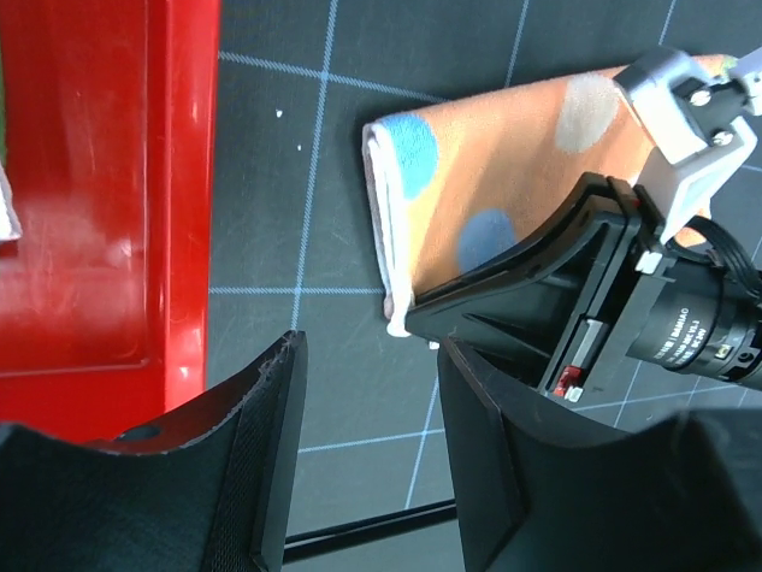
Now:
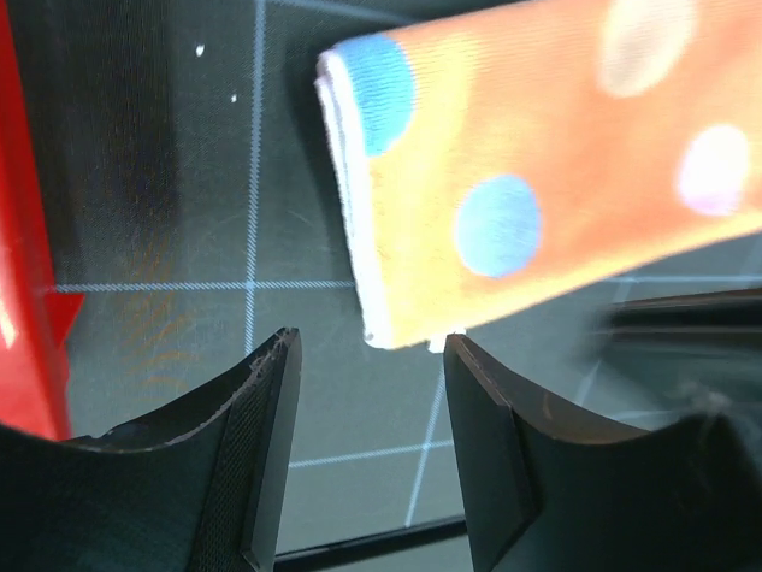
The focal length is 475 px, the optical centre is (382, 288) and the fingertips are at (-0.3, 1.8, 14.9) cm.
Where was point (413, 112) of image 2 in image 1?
[435, 168]
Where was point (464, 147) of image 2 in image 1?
[466, 190]
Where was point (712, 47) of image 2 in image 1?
[631, 122]
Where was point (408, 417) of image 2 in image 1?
[411, 406]
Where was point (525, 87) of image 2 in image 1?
[508, 148]
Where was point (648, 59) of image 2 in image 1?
[589, 129]
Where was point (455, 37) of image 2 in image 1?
[464, 115]
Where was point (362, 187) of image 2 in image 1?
[402, 221]
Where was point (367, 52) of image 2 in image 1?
[405, 127]
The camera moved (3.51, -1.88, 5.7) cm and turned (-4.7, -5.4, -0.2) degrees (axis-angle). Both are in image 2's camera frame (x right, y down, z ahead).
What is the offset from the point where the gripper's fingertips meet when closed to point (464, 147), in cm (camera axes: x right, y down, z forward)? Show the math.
In image 1: (466, 190)
Lens distortion: small
With the camera's turn undone = (466, 190) rotated by (4.7, 5.4, 0.2) degrees = (516, 146)
Parallax in x = 516 - 464 = 52 px
Pixels from centre = 516 - 382 = 134 px
Depth = (focal length · move right - pixels from centre · move ahead) / parallax = (475 · 3.51 - 134 · 5.7) / 52 = (1667.25 - 763.8) / 52 = 903.45 / 52 = 17.4 cm
Right of the camera = (x - centre x) · depth / focal length = (464 - 382) · 17.4 / 475 = 3.0 cm
Down from the camera = (y - centre y) · depth / focal length = (147 - 288) · 17.4 / 475 = -5.2 cm
Offset = (right, down, depth) - fingertips = (3.0, -5.2, 17.4) - (-0.3, 1.8, 14.9) = (3.3, -7.0, 2.5) cm
Between the fingers? no
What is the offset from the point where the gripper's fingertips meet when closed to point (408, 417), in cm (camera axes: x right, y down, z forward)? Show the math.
In image 1: (411, 406)
Lens distortion: small
With the camera's turn undone = (411, 406) rotated by (4.7, 5.4, 0.2) degrees = (455, 366)
Parallax in y = 366 - 417 = -51 px
Pixels from centre = 366 - 288 = 78 px
Depth = (focal length · move down - pixels from centre · move ahead) / parallax = (475 · (-1.88) - 78 · 5.7) / (-51) = (-893 - 444.6) / (-51) = -1337.6 / (-51) = 26.2 cm
Right of the camera = (x - centre x) · depth / focal length = (408 - 382) · 26.2 / 475 = 1.4 cm
Down from the camera = (y - centre y) · depth / focal length = (417 - 288) · 26.2 / 475 = 7.1 cm
Offset = (right, down, depth) - fingertips = (1.4, 7.1, 26.2) - (-0.3, 1.8, 14.9) = (1.7, 5.3, 11.3) cm
Between the fingers? no
